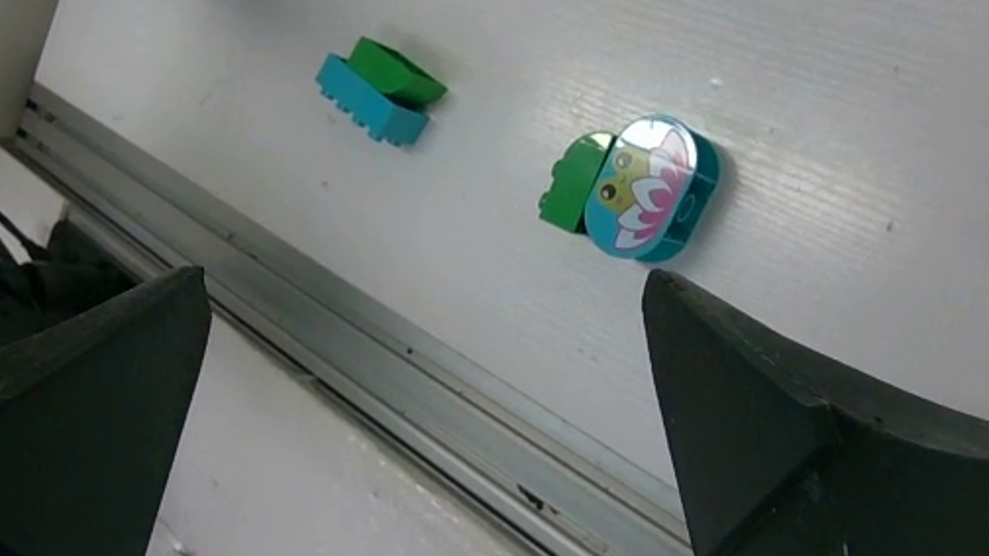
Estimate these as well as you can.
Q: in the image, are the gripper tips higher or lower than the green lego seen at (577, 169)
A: Lower
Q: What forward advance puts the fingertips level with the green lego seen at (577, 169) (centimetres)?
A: 14.6 centimeters
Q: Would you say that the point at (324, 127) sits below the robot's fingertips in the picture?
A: No
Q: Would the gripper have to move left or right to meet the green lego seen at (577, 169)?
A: Right
